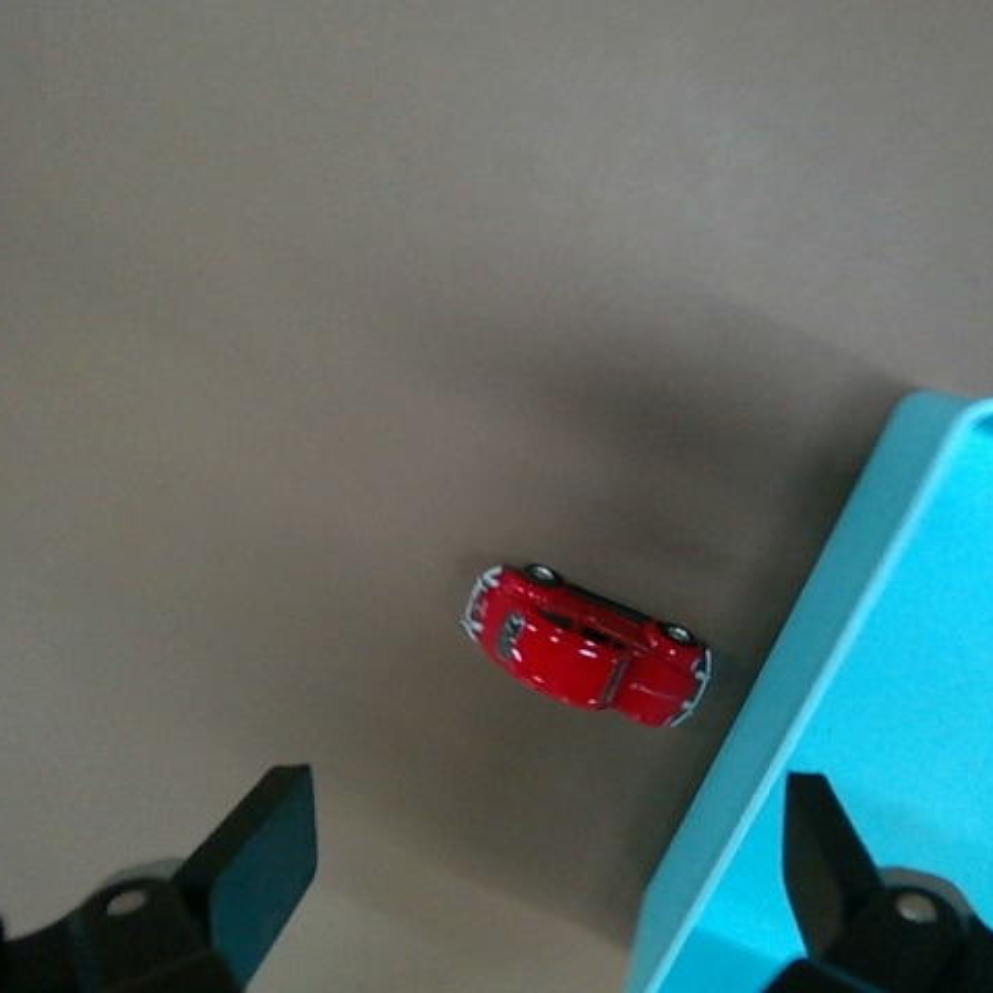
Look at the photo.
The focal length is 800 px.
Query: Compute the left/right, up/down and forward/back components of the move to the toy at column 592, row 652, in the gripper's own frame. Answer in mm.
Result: Right 6 mm / down 27 mm / forward 180 mm
